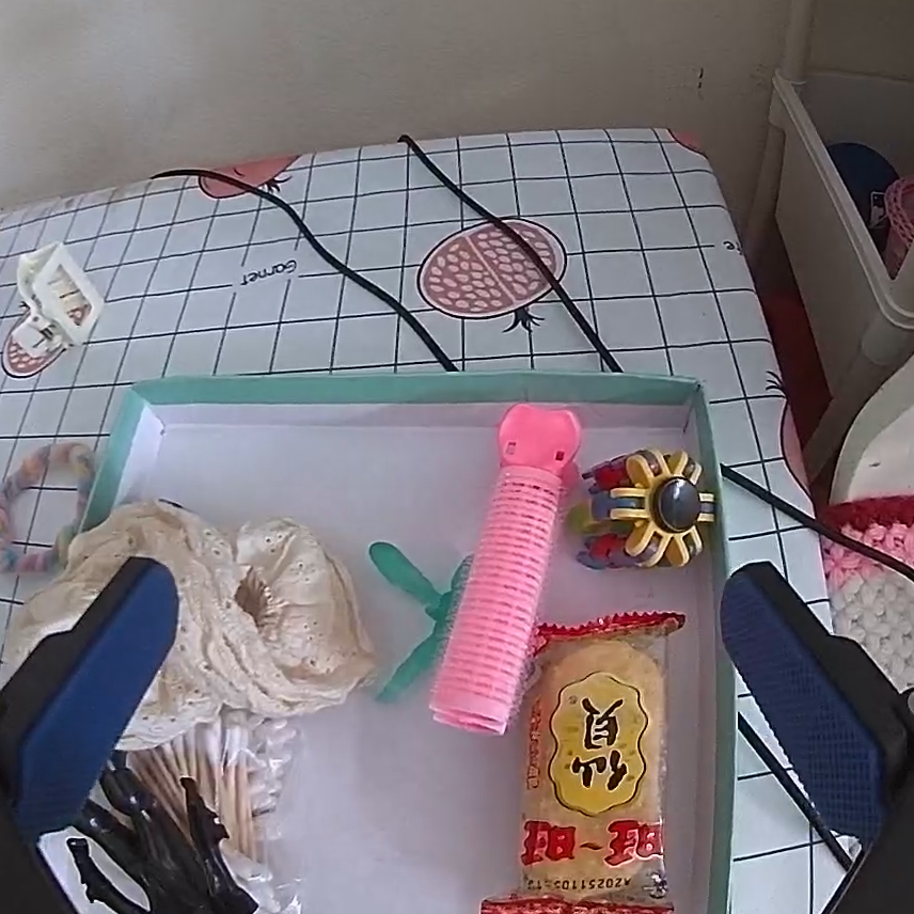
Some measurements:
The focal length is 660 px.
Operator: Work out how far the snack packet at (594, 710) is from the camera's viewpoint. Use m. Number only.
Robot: 0.167
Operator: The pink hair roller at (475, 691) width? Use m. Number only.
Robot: 0.022
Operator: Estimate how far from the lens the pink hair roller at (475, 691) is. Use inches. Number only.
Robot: 6.3
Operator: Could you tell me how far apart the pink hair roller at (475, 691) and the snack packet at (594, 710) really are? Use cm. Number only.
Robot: 3.7
